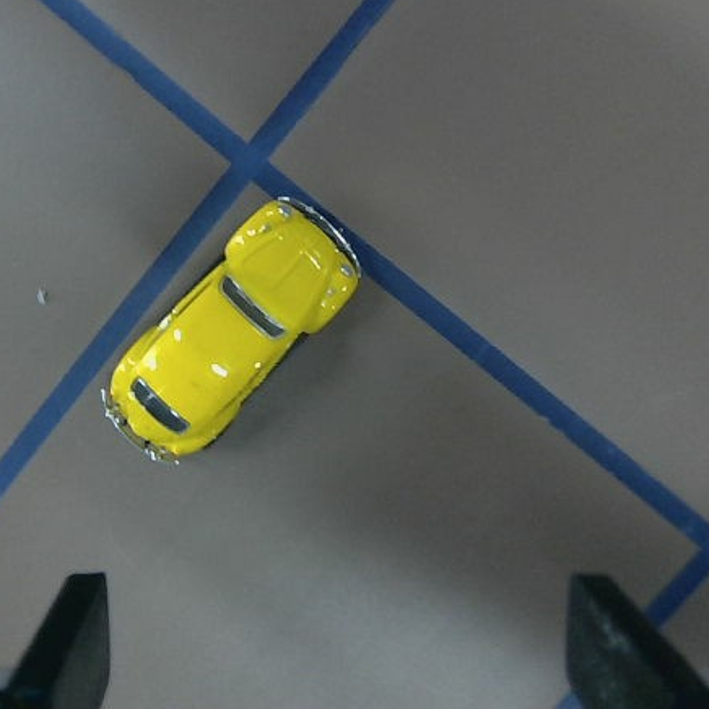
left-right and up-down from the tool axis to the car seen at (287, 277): 0.9cm to the left, 6.1cm up
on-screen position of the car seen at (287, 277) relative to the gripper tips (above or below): above
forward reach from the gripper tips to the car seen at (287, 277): 11.7cm
